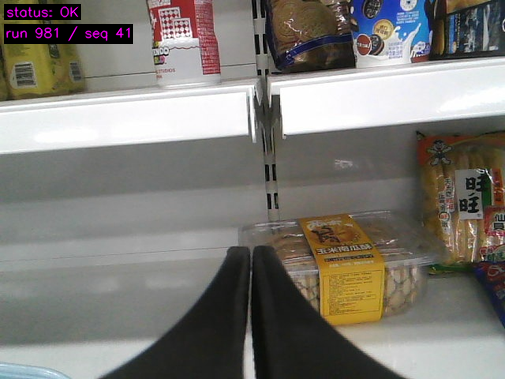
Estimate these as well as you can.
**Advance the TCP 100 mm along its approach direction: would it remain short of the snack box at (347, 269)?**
yes

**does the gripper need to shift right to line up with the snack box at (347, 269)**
yes

